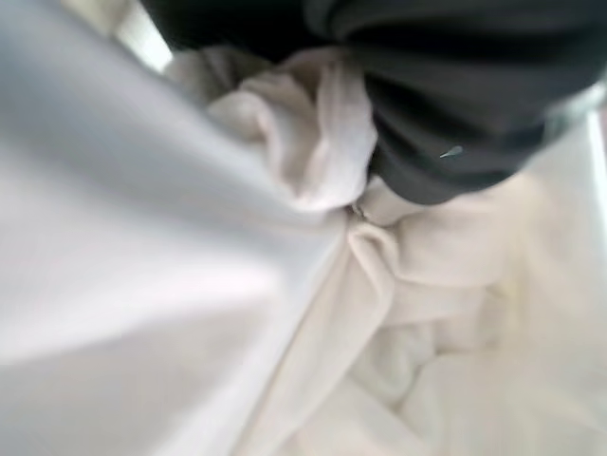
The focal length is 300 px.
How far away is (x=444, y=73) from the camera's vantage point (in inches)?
2.70

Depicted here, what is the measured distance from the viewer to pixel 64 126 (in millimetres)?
91

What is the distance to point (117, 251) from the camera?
105mm

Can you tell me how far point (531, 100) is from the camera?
0.224 feet

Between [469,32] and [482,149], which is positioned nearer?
[469,32]

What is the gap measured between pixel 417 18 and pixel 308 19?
0.03m

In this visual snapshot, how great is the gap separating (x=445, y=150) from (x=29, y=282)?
0.448ft

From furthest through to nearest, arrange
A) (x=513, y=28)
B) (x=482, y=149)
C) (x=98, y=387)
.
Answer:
(x=98, y=387) > (x=482, y=149) > (x=513, y=28)

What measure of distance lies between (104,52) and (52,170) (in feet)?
0.13

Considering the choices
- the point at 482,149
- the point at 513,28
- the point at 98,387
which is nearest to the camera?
the point at 513,28

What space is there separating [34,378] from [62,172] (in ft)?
0.25

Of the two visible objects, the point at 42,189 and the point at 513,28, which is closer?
the point at 513,28

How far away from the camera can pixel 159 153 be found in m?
0.11

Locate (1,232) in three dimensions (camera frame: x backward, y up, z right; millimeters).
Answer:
(-91, 4, -95)

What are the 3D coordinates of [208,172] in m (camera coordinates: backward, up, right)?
(-0.113, 0.028, -0.039)

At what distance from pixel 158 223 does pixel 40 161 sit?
0.120ft

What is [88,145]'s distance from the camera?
3.76 inches

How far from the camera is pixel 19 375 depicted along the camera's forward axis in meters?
0.10

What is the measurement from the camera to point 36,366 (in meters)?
0.11

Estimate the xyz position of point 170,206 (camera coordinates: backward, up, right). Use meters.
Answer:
(-0.110, 0.014, -0.052)

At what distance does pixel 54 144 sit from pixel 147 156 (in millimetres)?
25

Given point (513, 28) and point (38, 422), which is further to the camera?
point (38, 422)

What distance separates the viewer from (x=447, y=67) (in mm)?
67
